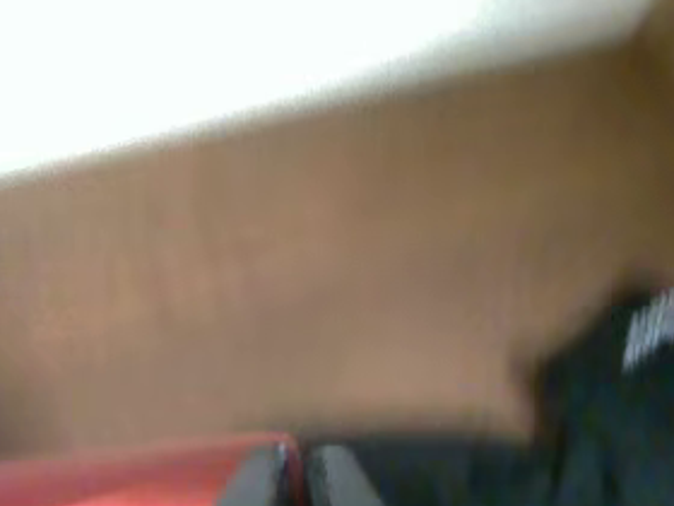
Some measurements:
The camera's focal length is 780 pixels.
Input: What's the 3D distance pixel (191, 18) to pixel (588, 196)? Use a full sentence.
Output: A string stretched from pixel (191, 18) to pixel (588, 196) would measure 33.4cm.
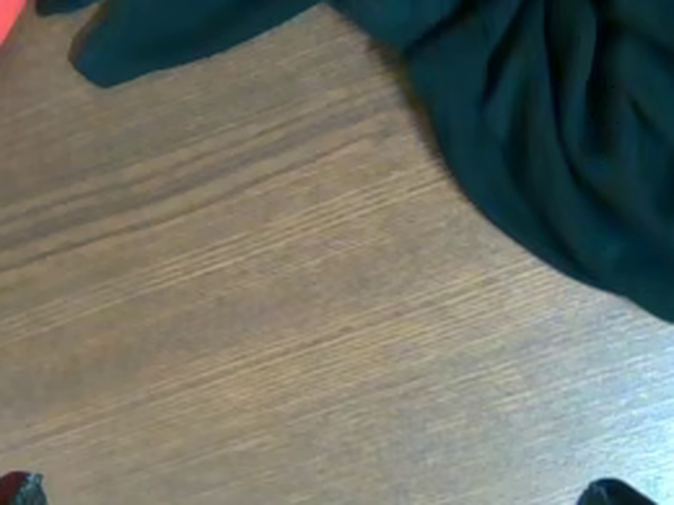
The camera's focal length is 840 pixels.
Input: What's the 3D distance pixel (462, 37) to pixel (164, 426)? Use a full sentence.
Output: A string stretched from pixel (462, 37) to pixel (164, 426) would measure 20.7cm.
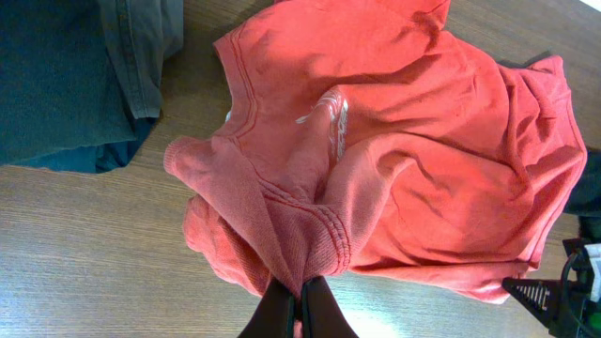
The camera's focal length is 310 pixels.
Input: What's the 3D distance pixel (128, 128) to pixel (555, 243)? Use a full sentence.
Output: A string stretched from pixel (128, 128) to pixel (555, 243) would measure 66.8cm.
